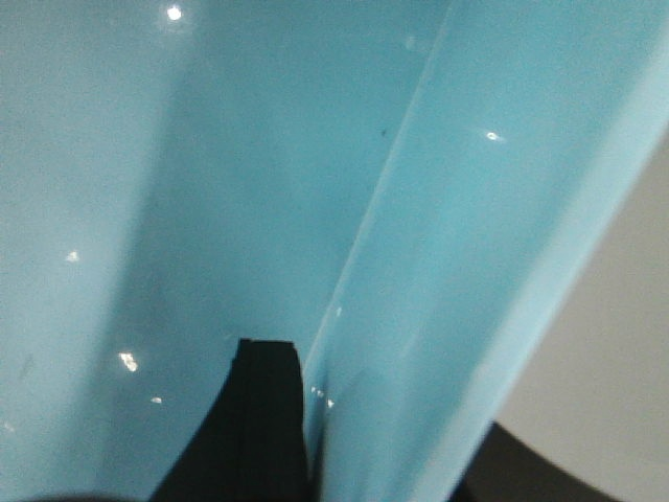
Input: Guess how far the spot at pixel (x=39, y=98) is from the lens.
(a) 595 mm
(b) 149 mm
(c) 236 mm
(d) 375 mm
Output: b
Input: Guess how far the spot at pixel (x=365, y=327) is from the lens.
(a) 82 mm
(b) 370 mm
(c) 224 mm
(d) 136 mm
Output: d
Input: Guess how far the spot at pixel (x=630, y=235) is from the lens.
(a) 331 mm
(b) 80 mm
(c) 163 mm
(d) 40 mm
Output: c
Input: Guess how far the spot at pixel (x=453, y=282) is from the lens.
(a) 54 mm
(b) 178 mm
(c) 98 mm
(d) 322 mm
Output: c
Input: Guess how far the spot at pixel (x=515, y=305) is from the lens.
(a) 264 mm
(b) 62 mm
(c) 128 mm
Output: c
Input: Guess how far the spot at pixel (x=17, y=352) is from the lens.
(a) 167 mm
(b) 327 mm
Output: a
